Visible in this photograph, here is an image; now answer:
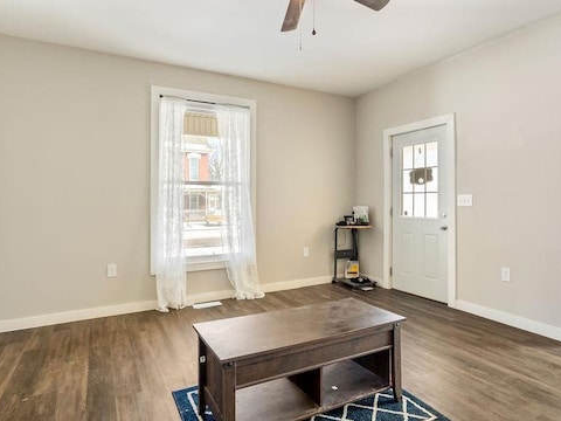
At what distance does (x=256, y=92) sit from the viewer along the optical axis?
450 cm

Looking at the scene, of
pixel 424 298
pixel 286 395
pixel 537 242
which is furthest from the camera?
pixel 424 298

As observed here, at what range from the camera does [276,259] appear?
4.66 meters

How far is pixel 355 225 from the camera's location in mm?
4815

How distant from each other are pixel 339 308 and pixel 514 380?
123 cm

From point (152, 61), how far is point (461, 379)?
13.4ft

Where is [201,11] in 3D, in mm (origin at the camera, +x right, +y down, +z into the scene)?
(-641, -1621, 2886)

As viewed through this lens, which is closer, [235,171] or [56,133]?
[56,133]

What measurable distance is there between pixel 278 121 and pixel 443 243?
2.52m

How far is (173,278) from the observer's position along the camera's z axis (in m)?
3.91

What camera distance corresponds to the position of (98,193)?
144 inches

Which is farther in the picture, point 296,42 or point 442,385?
point 296,42

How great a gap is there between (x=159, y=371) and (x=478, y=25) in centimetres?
384

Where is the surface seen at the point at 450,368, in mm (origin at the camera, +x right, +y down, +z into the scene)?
(1186, 1104, 2449)

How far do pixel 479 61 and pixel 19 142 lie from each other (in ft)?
14.9

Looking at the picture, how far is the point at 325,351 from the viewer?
182cm

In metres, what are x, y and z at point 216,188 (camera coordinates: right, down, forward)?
(-0.76, -0.26, 4.23)

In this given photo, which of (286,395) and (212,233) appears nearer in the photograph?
(286,395)

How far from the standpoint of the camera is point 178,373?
2.44 meters

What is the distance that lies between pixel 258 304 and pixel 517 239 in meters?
2.70

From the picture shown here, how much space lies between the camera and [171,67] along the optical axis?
157 inches

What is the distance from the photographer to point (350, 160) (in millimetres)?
5241

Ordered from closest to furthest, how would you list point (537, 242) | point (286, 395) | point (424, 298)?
point (286, 395)
point (537, 242)
point (424, 298)
